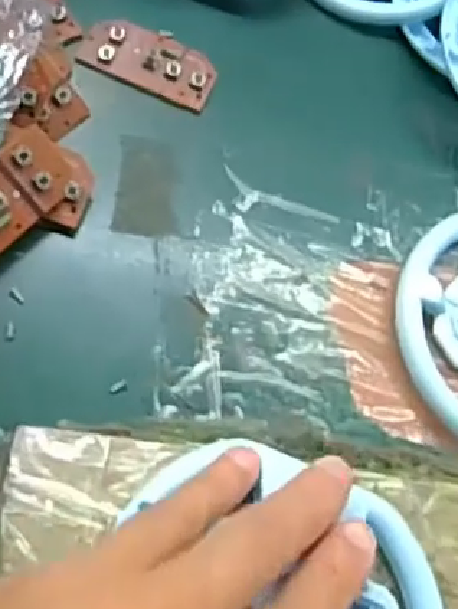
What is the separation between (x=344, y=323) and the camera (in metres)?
0.335

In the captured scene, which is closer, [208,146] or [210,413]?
[210,413]

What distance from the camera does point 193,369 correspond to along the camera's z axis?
12.47 inches

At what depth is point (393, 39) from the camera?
38.7 cm

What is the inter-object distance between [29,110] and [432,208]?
176 mm

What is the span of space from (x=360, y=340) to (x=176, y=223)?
86 mm

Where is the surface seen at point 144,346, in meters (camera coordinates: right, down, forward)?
(-0.032, 0.014, 0.316)

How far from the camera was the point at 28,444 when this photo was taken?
275 mm

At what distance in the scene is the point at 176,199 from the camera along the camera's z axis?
33.8 cm

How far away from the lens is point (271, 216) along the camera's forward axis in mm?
344

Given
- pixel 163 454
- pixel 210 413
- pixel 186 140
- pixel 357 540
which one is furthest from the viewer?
pixel 186 140

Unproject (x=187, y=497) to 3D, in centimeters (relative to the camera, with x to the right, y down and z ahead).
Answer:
(-1.2, 5.3, 24.7)

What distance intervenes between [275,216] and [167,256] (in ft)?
0.163

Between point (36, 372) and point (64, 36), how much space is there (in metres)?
0.149

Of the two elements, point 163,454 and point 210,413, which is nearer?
point 163,454

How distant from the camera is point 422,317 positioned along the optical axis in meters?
0.332

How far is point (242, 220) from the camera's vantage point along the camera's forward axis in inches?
13.41

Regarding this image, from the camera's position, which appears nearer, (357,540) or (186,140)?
(357,540)

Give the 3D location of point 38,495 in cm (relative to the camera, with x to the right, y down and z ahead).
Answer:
(-6.0, 5.8, 27.1)

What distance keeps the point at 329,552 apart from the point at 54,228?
156 millimetres

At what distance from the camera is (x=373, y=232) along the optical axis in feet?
1.153

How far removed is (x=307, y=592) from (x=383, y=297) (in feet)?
0.469

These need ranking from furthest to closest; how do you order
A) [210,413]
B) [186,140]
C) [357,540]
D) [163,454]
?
1. [186,140]
2. [210,413]
3. [163,454]
4. [357,540]
